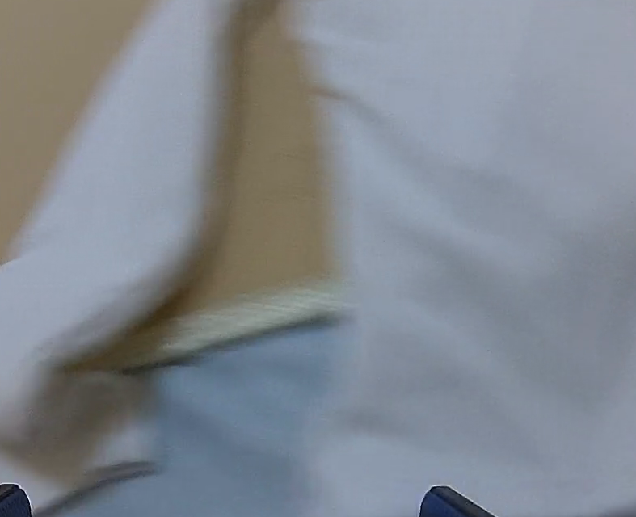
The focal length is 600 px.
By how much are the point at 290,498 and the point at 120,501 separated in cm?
7.0

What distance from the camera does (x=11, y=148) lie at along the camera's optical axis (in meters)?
0.340

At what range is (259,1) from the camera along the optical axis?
0.313 meters

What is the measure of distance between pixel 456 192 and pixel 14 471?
0.211 metres

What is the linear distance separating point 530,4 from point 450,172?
84 millimetres

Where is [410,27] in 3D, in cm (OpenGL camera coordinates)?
(3.8, 9.3, -23.0)

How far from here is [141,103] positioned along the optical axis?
0.287m

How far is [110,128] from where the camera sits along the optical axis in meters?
0.287

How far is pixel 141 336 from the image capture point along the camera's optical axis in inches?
9.10

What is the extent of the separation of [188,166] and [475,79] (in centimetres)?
12.4

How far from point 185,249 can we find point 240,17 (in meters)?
0.148

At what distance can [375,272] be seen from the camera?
0.200 metres

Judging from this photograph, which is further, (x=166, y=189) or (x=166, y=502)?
(x=166, y=189)

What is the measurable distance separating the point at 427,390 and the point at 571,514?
5.8 centimetres

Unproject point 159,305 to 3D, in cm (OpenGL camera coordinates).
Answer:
(-6.2, -1.8, -23.4)

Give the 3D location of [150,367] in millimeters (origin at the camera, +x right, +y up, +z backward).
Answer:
(-64, -42, -225)

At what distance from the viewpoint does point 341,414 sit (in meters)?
0.185

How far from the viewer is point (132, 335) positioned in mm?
232

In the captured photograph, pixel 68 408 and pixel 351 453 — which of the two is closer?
pixel 351 453

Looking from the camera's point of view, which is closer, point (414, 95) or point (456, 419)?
point (456, 419)

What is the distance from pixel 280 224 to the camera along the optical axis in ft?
0.760
